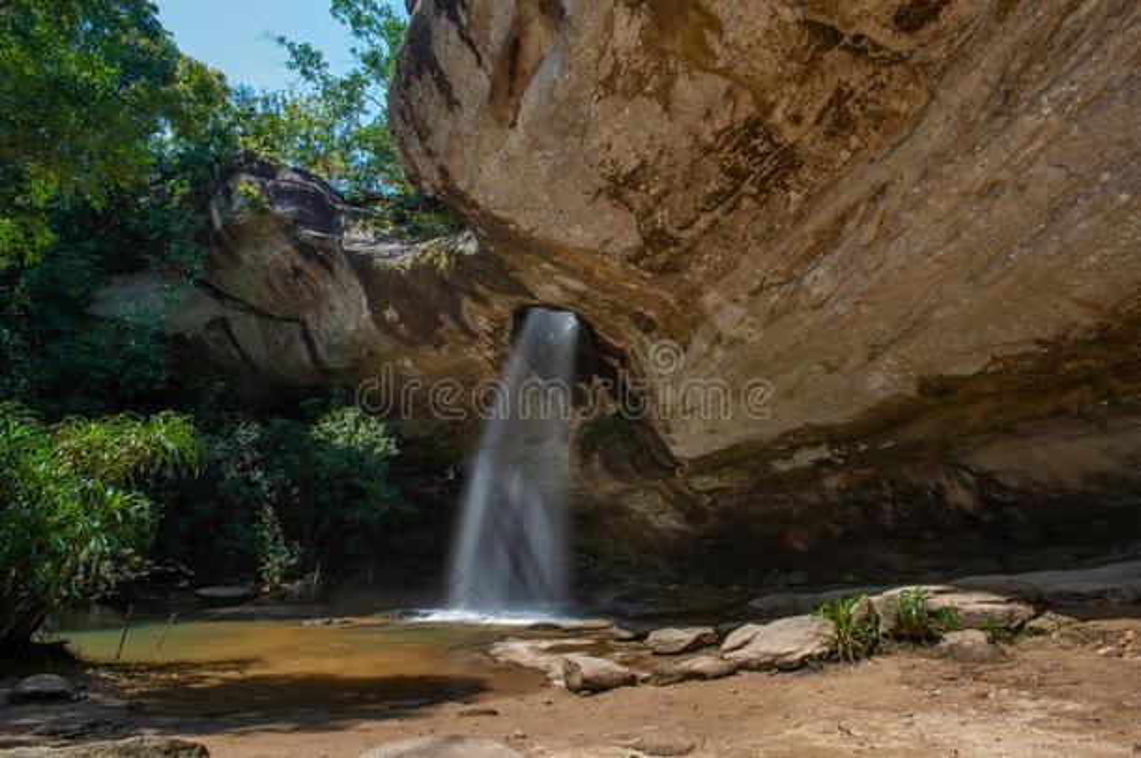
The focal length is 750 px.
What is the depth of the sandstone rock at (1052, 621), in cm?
500.0
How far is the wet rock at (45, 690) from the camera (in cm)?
458.6
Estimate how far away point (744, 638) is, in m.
5.543
